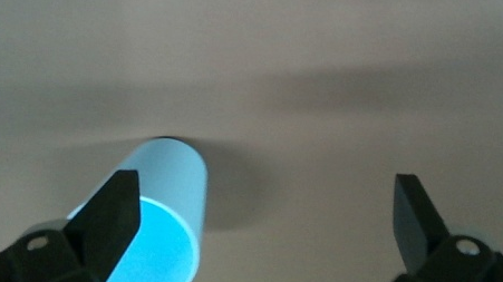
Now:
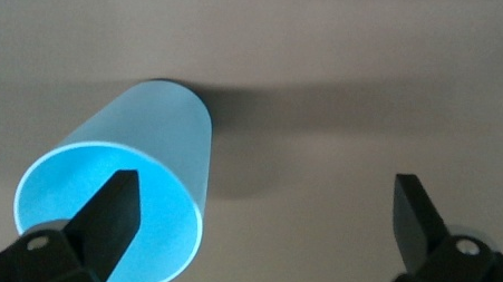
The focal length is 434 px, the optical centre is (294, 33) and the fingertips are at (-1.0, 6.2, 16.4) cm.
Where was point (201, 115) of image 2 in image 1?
[196, 165]
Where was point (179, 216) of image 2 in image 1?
[177, 246]
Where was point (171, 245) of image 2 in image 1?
[171, 272]
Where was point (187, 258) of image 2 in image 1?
[185, 281]
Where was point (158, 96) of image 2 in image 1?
[162, 153]
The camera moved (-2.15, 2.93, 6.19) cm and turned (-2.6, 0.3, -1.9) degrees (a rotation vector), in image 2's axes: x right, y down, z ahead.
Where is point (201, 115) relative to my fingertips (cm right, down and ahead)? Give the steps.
Match in image 1: (196, 165)
Lens distortion: small
Without the rotation = (196, 165) rotated by (2.6, -0.3, 1.9) degrees = (191, 141)
Disparity in y = 141 - 115 = 26 px
Pixels from centre = 141 - 33 = 108 px
Depth = (focal length × move down - pixels from centre × move ahead) / disparity = (434 × 2.93 - 108 × 6.19) / 26 = (1271.62 - 668.52) / 26 = 603.1 / 26 = 23.2 cm
Right of the camera = (x - centre x) × depth / focal length = (201 - 294) × 23.2 / 434 = -5.0 cm
Down from the camera = (y - centre y) × depth / focal length = (115 - 33) × 23.2 / 434 = 4.4 cm
From the fingertips = (right, down, depth) - fingertips = (-5.0, 4.4, 23.2) - (-1.0, 6.2, 16.4) = (-4.0, -1.8, 6.8) cm
Is that point where the fingertips would close? no
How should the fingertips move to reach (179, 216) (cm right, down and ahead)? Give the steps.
Match in image 1: (177, 246)
Lens distortion: small
Without the rotation = (177, 246) rotated by (2.6, -0.3, 1.9) degrees = (170, 218)
Disparity in x = 170 - 179 = -9 px, too small to triangulate
Depth by eye ≈ 21.2 cm
Right of the camera = (x - centre x) × depth / focal length = (179 - 294) × 21.2 / 434 = -5.6 cm
Down from the camera = (y - centre y) × depth / focal length = (216 - 33) × 21.2 / 434 = 8.9 cm
From the fingertips = (right, down, depth) - fingertips = (-5.6, 8.9, 21.2) - (-1.0, 6.2, 16.4) = (-4.6, 2.7, 4.8) cm
Is that point where the fingertips would close? no
